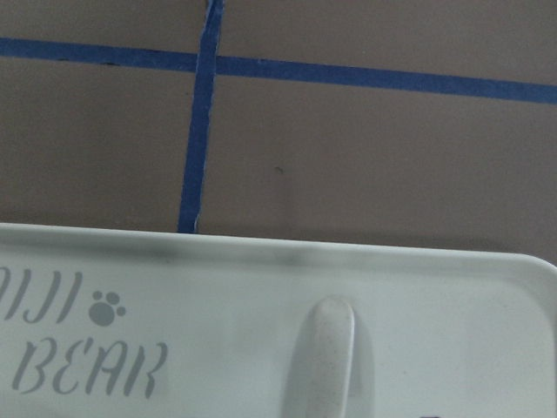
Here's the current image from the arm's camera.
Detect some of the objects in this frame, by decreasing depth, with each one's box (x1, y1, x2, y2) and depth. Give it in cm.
- white handle: [305, 297, 355, 418], 18.2 cm
- white plastic tray: [0, 224, 557, 418], 18.0 cm

